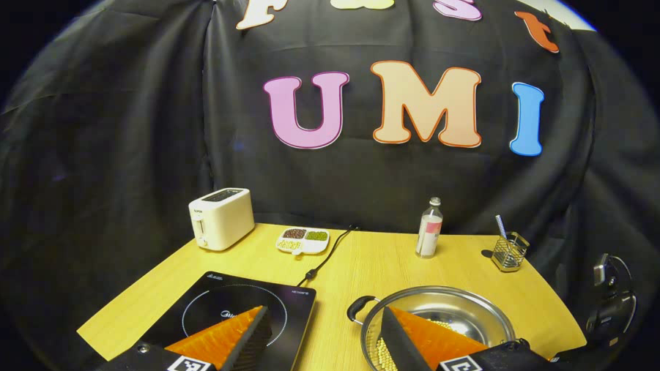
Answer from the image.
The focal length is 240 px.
the point at 453,227 depth (from camera) (centimetres): 71.9
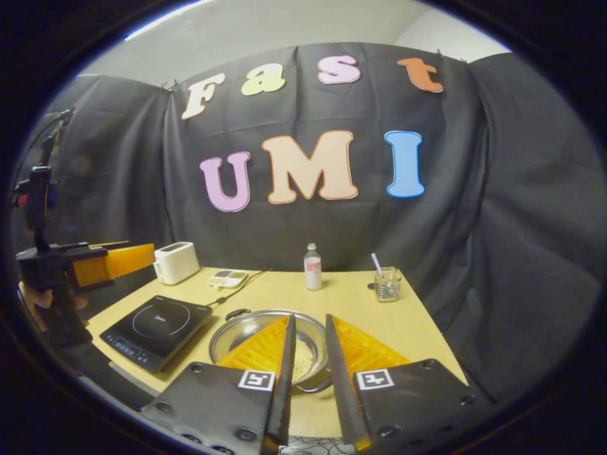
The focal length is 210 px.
the point at 318,191 depth (from camera) (centimetres): 79.9
